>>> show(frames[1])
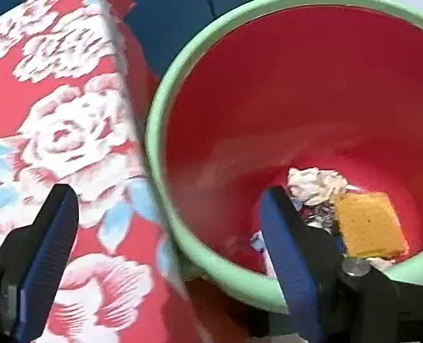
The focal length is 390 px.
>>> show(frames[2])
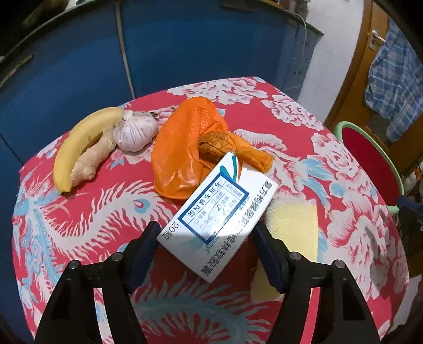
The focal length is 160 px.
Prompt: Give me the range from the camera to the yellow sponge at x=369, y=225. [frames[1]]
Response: I'd say 39.1 centimetres.

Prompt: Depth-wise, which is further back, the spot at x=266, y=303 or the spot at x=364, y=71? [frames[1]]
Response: The spot at x=364, y=71 sits farther back.

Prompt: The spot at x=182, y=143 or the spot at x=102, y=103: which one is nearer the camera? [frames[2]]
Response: The spot at x=182, y=143.

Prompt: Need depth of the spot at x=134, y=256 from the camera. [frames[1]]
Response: Its depth is about 19.4 centimetres.

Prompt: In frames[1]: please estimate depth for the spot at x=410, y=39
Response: The camera is 26.6 centimetres from the spot at x=410, y=39.

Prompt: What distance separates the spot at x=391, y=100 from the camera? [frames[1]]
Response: I'd say 32.8 centimetres.

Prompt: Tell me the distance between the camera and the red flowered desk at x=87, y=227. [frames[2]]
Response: 12.4 centimetres, roughly.

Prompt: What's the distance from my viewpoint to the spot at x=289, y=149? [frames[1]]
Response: Somewhere near 43.0 centimetres.

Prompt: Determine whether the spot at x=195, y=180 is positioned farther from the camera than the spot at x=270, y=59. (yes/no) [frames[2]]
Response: no

